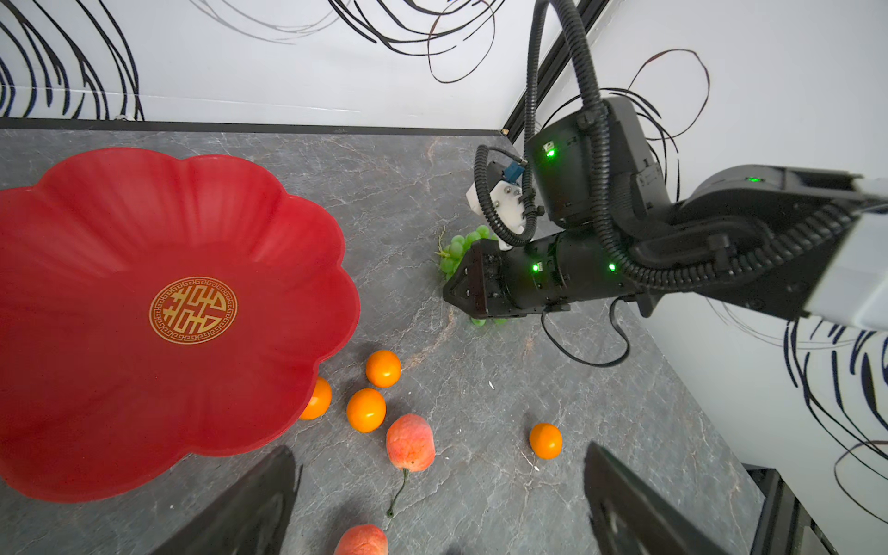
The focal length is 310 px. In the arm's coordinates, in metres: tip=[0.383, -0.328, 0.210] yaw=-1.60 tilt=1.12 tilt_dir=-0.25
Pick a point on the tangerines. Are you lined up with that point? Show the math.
Tangerines: pixel (383, 368)
Where the gripper would land if lowered vertically: (333, 494)
Gap right in the picture ≈ 0.023 m
Gap up in the picture ≈ 0.090 m
Picture right, in the arm's axes = (cos(yaw), sin(yaw)) = (cos(-1.60), sin(-1.60)) = (-0.029, -1.000)
Picture up, in the arm's axes = (-sin(yaw), cos(yaw)) = (1.000, -0.029)
Move = gap right · picture right + gap up · picture up = 0.023 · (-0.029, -1.000) + 0.090 · (1.000, -0.029) = (0.089, -0.026) m
Goal = tip + move = (0.383, -0.328) + (0.089, -0.026) = (0.472, -0.354) m
Length of the move = √(0.089² + (-0.026)²) = 0.093 m
Lined up (within 0.02 m)? 0.093 ≥ 0.02, so no
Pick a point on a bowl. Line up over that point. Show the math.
Bowl: pixel (120, 216)
Where the gripper would land if lowered vertically: (333, 494)
Gap right in the picture ≈ -0.206 m
Gap up in the picture ≈ 0.177 m
Picture right, in the arm's axes = (cos(yaw), sin(yaw)) = (cos(-1.60), sin(-1.60)) = (-0.029, -1.000)
Picture up, in the arm's axes = (-sin(yaw), cos(yaw)) = (1.000, -0.029)
Move = gap right · picture right + gap up · picture up = -0.206 · (-0.029, -1.000) + 0.177 · (1.000, -0.029) = (0.183, 0.201) m
Goal = tip + move = (0.383, -0.328) + (0.183, 0.201) = (0.566, -0.127) m
Length of the move = √(0.183² + 0.201²) = 0.272 m
Lined up to begin with (within 0.02 m)? 0.272 ≥ 0.02, so no
